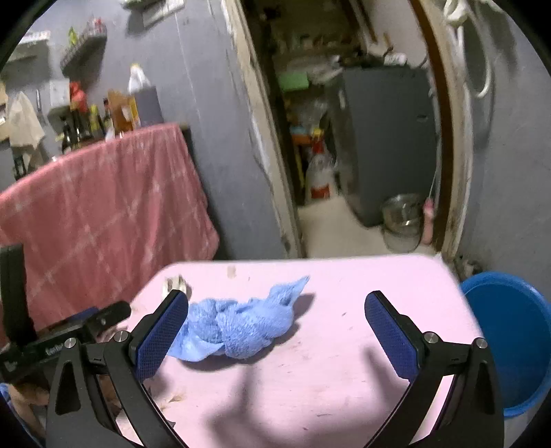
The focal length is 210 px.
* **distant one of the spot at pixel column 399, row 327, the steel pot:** The steel pot.
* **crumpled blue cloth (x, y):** column 241, row 325
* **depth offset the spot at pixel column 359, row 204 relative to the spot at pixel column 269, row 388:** 37 inches.
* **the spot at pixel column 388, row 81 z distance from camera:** 27 inches.
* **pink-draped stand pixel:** column 102, row 206
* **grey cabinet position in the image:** column 385, row 138
